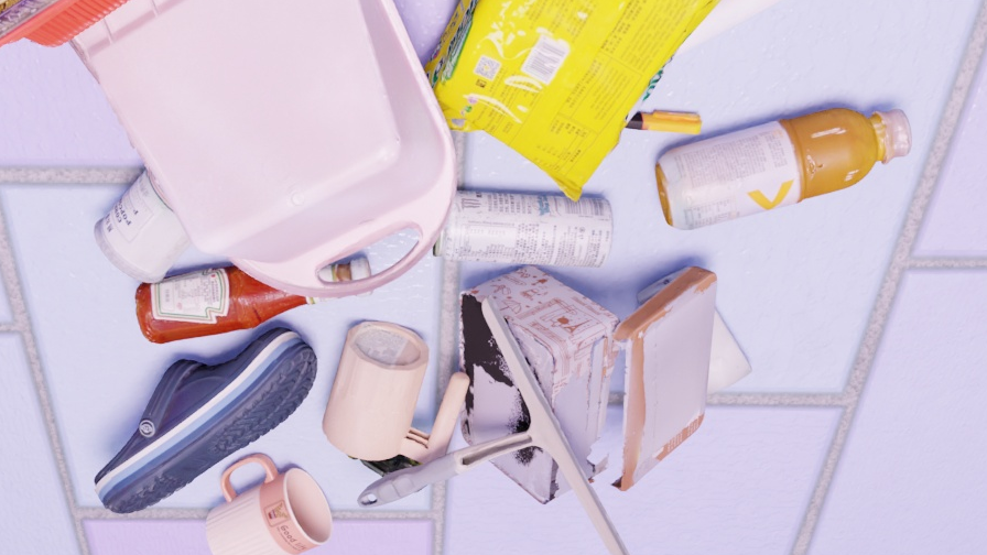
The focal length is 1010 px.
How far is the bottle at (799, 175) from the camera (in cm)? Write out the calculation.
Opposite edges: (658, 193), (910, 130)
True size ≈ 20.7 cm
Size in the image = sqrt((910 - 658)^2 + (193 - 130)^2) = 260 px
Depth = focal length * true size / size in the image = 1010 * 20.7 / 260 = 80.4 cm
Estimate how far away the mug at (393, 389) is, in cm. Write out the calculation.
Opposite edges: (408, 328), (369, 465)
True size ≈ 13.2 cm
Size in the image = sqrt((408 - 369)^2 + (465 - 328)^2) = 142 px
Depth = focal length * true size / size in the image = 1010 * 13.2 / 142 = 93.9 cm
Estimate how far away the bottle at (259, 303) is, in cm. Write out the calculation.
Opposite edges: (135, 312), (370, 273)
True size ≈ 21.0 cm
Size in the image = sqrt((370 - 135)^2 + (312 - 273)^2) = 238 px
Depth = focal length * true size / size in the image = 1010 * 21.0 / 238 = 89.1 cm
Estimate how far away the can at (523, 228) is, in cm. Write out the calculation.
Opposite edges: (445, 224), (612, 233)
True size ≈ 14.1 cm
Size in the image = sqrt((612 - 445)^2 + (233 - 224)^2) = 167 px
Depth = focal length * true size / size in the image = 1010 * 14.1 / 167 = 85.3 cm
